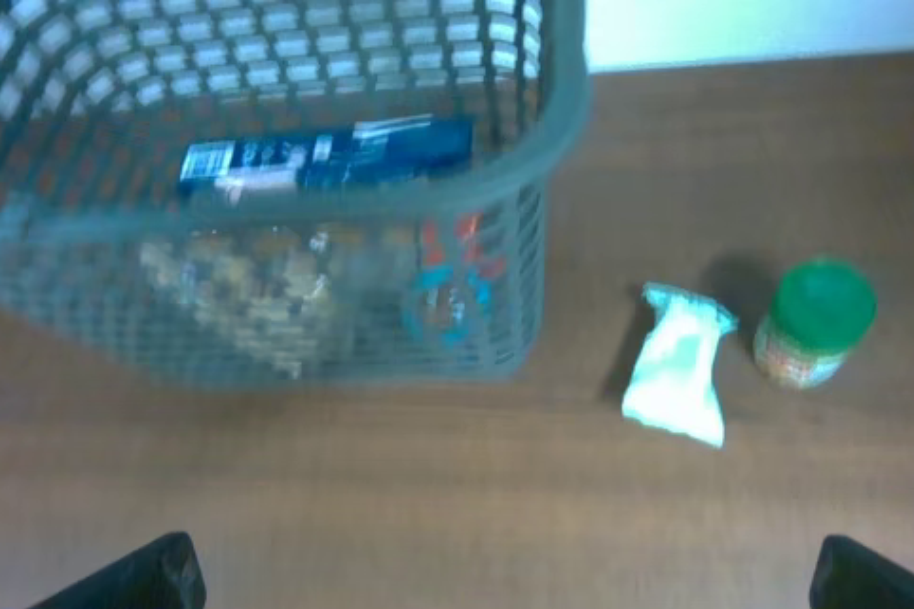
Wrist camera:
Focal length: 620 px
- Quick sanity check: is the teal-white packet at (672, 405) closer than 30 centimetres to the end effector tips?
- no
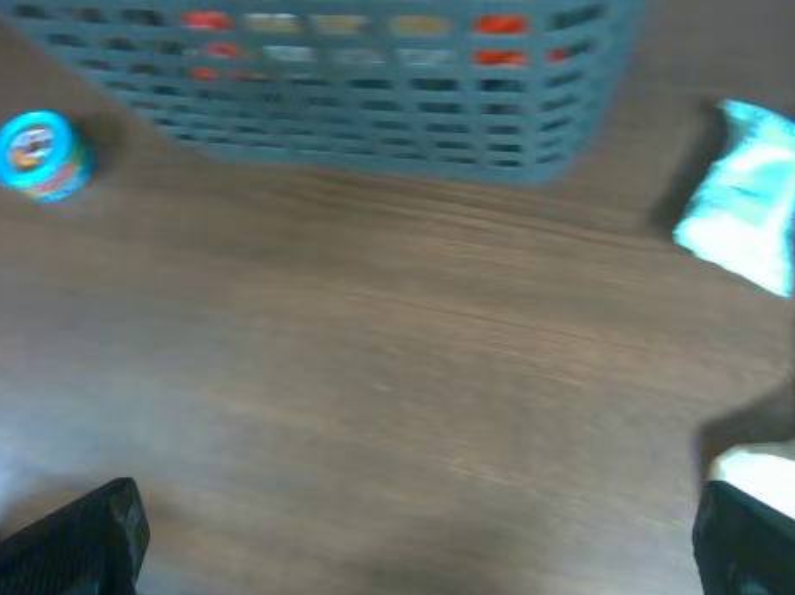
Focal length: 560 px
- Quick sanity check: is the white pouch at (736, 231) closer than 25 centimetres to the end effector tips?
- no
